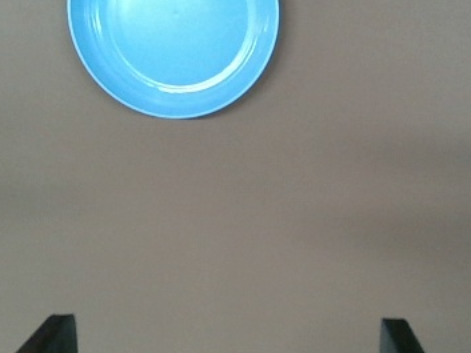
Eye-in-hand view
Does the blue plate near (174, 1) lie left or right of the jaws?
left

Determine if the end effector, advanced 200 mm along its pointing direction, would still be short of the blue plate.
yes

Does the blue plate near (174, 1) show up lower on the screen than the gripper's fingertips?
no

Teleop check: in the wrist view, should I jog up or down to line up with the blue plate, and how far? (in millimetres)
up by 156 mm

